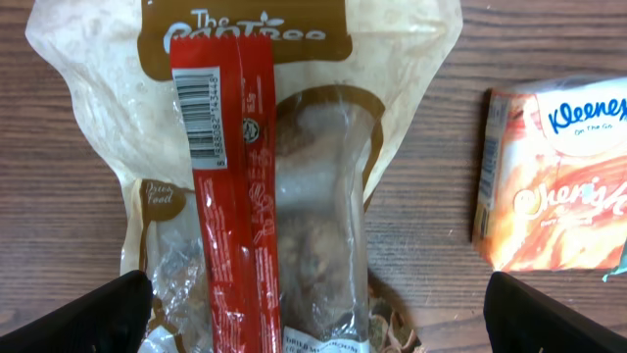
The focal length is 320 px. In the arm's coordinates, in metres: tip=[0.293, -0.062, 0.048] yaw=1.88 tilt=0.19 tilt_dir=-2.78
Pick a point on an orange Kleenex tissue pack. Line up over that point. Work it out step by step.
Orange Kleenex tissue pack: at (552, 216)
Spot straight below the gripper: (313, 245)
Gap right in the picture ≈ 0.093 m
Gap up in the picture ≈ 0.011 m
Picture right, in the arm's axes = (cos(yaw), sin(yaw)) = (cos(1.88), sin(1.88)) = (-0.304, 0.953)
Picture up, in the arm's axes = (-sin(yaw), cos(yaw)) = (-0.953, -0.304)
Move = gap right × picture right + gap up × picture up = 0.093 × (-0.304, 0.953) + 0.011 × (-0.953, -0.304) = (-0.039, 0.085) m
New position = tip + move = (0.293, -0.062) + (-0.039, 0.085) = (0.254, 0.023) m
Length of the move = √((-0.039)² + 0.085²) = 0.094 m
Lined up before the move (within 0.02 m)? 0.094 ≥ 0.02, so no
